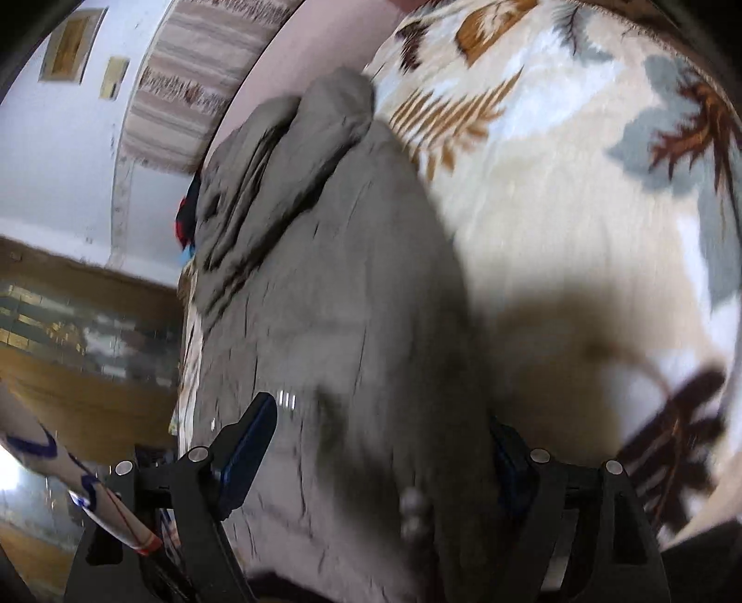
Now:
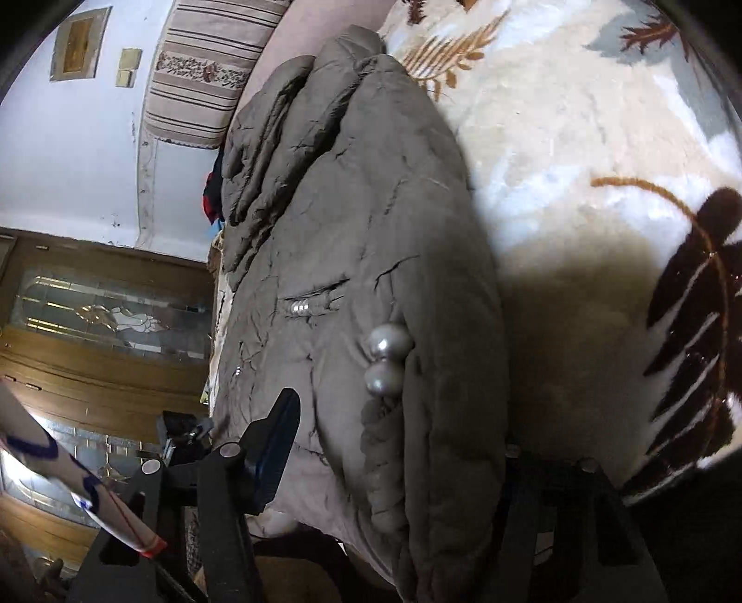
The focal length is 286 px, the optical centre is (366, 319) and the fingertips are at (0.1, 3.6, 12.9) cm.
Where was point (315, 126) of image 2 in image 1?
[295, 188]
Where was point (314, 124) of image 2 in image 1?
[295, 186]
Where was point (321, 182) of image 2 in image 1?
[299, 251]
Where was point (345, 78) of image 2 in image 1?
[331, 139]
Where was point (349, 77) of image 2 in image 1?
[335, 139]
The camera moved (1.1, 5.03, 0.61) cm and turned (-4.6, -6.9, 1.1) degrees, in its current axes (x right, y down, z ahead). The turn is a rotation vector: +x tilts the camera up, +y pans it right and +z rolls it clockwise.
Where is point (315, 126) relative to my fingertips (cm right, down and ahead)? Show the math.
In image 1: (295, 188)
Lens distortion: too large to triangulate
Depth by eye ≈ 23.4 cm
Right of the camera ≈ -5.1 cm
Down from the camera ≈ -19.3 cm
From the fingertips = (right, down, depth) − fingertips = (-5.1, -19.3, 23.4) − (0.1, 3.6, 12.9) = (-5.2, -22.9, 10.5) cm
Between the fingers? no
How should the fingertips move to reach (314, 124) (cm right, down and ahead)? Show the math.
In image 1: (295, 186)
Lens distortion: too large to triangulate
Depth by eye ≈ 23.2 cm
Right of the camera ≈ -5.2 cm
Down from the camera ≈ -19.5 cm
From the fingertips = (right, down, depth) − fingertips = (-5.2, -19.5, 23.2) − (0.1, 3.6, 12.9) = (-5.3, -23.1, 10.3) cm
Between the fingers? no
